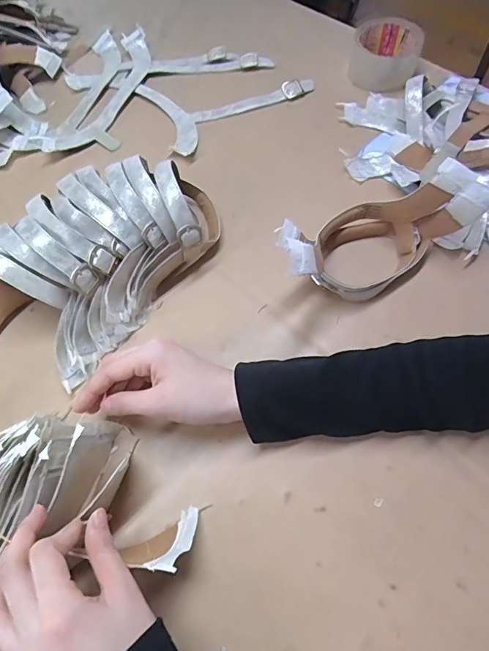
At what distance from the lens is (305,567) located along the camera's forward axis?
0.324 m

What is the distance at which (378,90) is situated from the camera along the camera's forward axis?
57.8cm

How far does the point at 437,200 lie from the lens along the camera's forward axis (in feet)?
1.351

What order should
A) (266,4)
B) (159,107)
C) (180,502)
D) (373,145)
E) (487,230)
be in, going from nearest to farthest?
1. (180,502)
2. (487,230)
3. (373,145)
4. (159,107)
5. (266,4)

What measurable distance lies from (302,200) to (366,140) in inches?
4.86

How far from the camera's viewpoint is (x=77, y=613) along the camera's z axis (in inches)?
9.58

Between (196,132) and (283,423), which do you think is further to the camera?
(196,132)

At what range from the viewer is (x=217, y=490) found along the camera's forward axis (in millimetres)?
354

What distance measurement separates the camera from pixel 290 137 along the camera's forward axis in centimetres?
55.1

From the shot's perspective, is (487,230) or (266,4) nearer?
(487,230)

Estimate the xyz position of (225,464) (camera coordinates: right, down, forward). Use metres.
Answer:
(-0.016, 0.119, 0.364)

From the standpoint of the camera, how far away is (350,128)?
561 millimetres

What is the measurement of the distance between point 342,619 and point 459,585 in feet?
0.295

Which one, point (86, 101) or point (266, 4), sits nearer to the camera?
point (86, 101)

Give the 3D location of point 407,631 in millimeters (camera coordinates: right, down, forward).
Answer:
(116, 217, 302)

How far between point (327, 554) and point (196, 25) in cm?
77.3

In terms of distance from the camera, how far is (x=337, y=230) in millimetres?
463

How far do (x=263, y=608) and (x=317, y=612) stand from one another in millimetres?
39

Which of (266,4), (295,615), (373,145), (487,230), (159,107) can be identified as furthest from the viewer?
(266,4)

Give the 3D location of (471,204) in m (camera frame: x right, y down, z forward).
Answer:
(0.210, -0.112, 0.395)

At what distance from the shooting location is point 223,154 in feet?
1.786

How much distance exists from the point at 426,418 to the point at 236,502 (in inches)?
6.63

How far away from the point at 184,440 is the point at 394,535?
18.7cm
